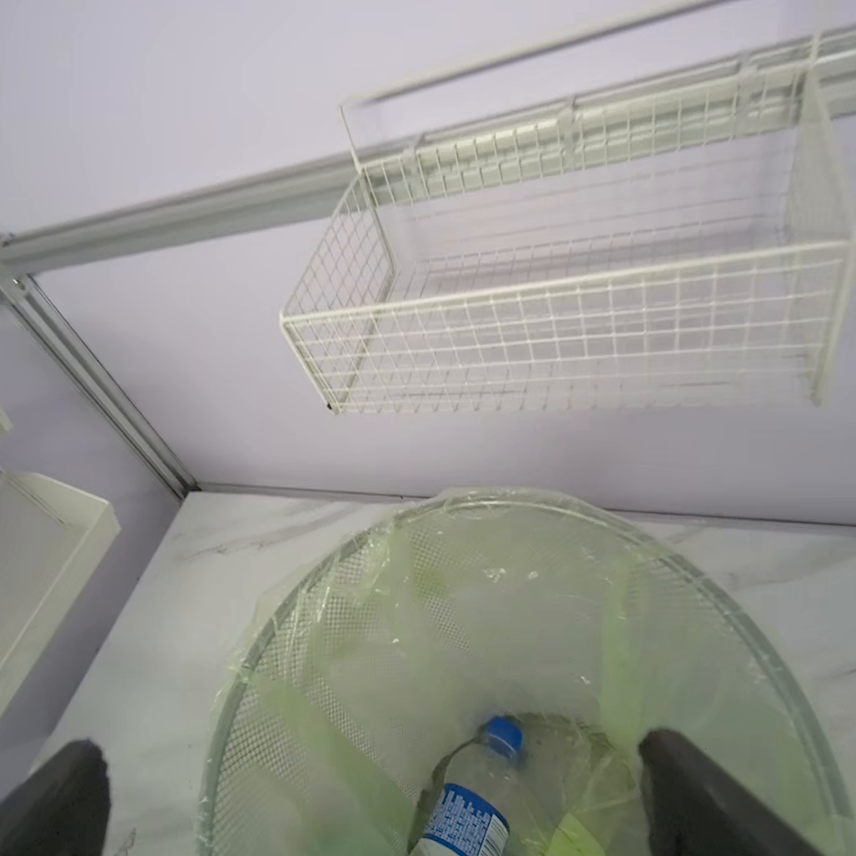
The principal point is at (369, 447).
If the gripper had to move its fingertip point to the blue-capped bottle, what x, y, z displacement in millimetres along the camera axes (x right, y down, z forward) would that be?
(70, 249, 340)
